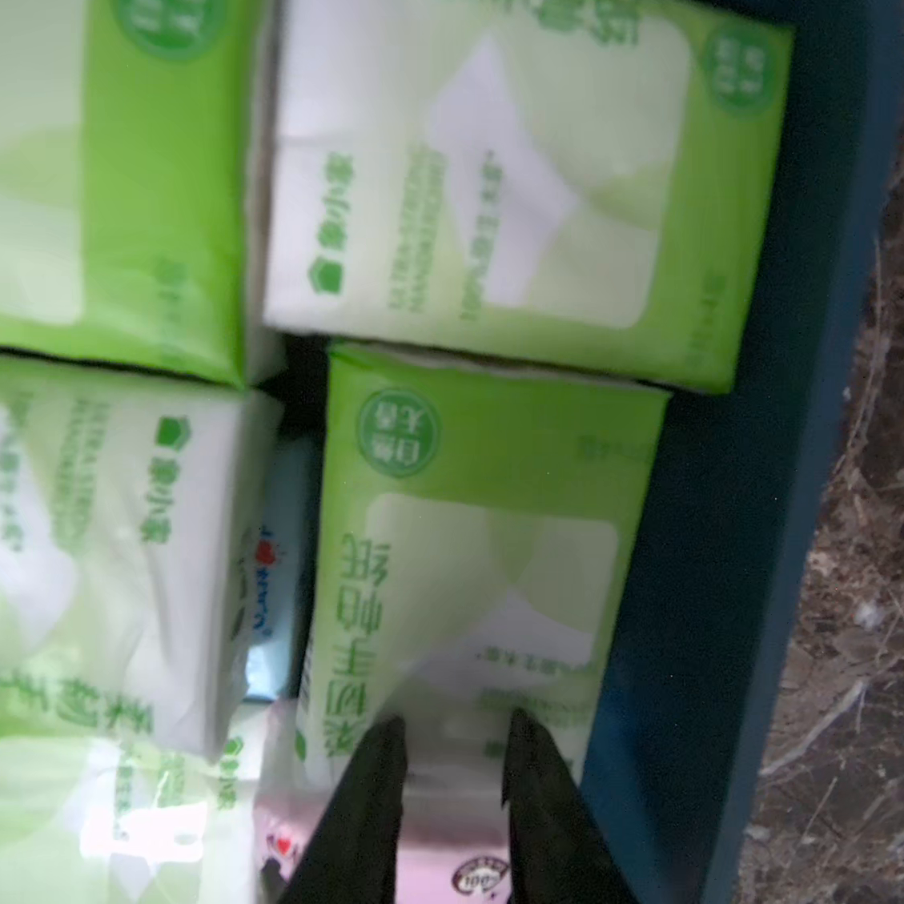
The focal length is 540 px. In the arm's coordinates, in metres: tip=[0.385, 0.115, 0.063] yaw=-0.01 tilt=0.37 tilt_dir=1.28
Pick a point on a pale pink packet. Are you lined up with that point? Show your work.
Pale pink packet: at (452, 850)
Where the gripper would land: (451, 744)
Offset right in the picture ~ 0.000 m
Offset up in the picture ~ -0.018 m
Picture right, in the arm's axes = (cos(yaw), sin(yaw)) = (cos(-0.01), sin(-0.01)) = (1.000, -0.010)
Picture up, in the arm's axes = (-sin(yaw), cos(yaw)) = (0.010, 1.000)
Move = offset right * picture right + offset up * picture up = 0.000 * (1.000, -0.010) + (-0.018) * (0.010, 1.000) = (0.000, -0.018) m
Target = tip + move = (0.385, 0.115) + (0.000, -0.018) = (0.385, 0.097) m
Length of the move = sqrt(0.000**2 + (-0.018)**2) = 0.018 m
Lined up (within 0.02 m)? 0.018 < 0.02, so yes
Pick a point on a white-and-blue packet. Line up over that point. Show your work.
White-and-blue packet: at (282, 576)
Where the gripper would land: (451, 744)
Offset right in the picture ~ -0.031 m
Offset up in the picture ~ 0.025 m
Picture right, in the arm's axes = (cos(yaw), sin(yaw)) = (cos(-0.01), sin(-0.01)) = (1.000, -0.010)
Picture up, in the arm's axes = (-sin(yaw), cos(yaw)) = (0.010, 1.000)
Move = offset right * picture right + offset up * picture up = -0.031 * (1.000, -0.010) + 0.025 * (0.010, 1.000) = (-0.031, 0.025) m
Target = tip + move = (0.385, 0.115) + (-0.031, 0.025) = (0.354, 0.140) m
Length of the move = sqrt((-0.031)**2 + 0.025**2) = 0.040 m
Lined up already (within 0.02 m)? 0.040 >= 0.02, so no
